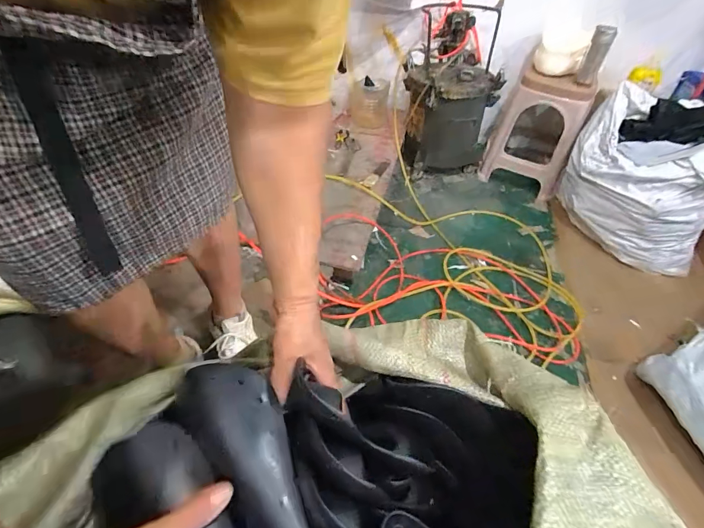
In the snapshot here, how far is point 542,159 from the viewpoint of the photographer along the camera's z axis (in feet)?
5.96

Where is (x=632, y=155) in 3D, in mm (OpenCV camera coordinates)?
(905, -349, 1137)

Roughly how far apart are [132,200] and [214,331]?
0.41 m

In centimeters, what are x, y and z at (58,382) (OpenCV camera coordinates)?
(-64.9, 26.1, 84.2)

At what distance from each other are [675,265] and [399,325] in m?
1.33

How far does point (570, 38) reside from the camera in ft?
4.22

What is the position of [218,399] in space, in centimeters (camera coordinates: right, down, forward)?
(-12.1, 12.2, 34.0)

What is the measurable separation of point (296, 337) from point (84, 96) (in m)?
0.35

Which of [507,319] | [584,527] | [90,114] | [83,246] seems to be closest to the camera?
[584,527]

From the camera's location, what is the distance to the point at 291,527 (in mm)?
297

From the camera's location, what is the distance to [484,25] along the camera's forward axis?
1.39 metres

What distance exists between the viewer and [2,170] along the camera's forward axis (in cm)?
37.1

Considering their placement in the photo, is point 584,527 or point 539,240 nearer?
point 584,527

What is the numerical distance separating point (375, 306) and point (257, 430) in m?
0.74

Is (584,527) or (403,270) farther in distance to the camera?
(403,270)

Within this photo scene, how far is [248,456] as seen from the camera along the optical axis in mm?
323

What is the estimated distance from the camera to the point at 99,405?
31.0cm

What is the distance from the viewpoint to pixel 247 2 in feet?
0.73

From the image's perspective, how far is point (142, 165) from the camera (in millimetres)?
457

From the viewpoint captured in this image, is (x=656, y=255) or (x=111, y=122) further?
(x=656, y=255)

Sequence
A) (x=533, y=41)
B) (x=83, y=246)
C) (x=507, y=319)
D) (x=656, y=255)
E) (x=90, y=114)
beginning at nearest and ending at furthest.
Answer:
(x=90, y=114) → (x=83, y=246) → (x=507, y=319) → (x=656, y=255) → (x=533, y=41)

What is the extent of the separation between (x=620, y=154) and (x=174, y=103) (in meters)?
1.32

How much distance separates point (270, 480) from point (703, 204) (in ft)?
4.87
